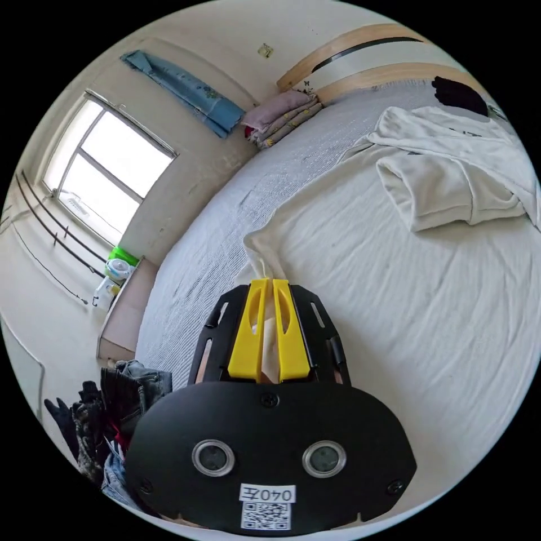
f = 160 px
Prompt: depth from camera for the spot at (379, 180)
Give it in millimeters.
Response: 178 mm

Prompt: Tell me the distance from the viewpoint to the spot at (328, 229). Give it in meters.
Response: 0.192 m

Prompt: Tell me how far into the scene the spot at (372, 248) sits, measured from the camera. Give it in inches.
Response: 5.7 in

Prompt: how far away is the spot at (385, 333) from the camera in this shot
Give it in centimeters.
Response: 10.4 cm

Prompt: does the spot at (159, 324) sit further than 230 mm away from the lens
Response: yes

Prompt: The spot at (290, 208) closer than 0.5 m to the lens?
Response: yes

